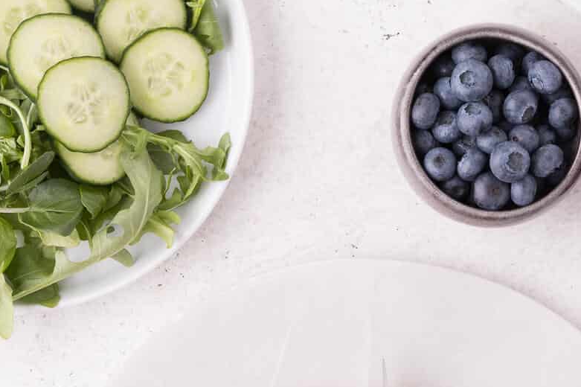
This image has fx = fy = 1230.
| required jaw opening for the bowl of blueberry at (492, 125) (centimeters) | 9.1 |
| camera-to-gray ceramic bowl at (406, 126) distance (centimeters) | 56.6 |
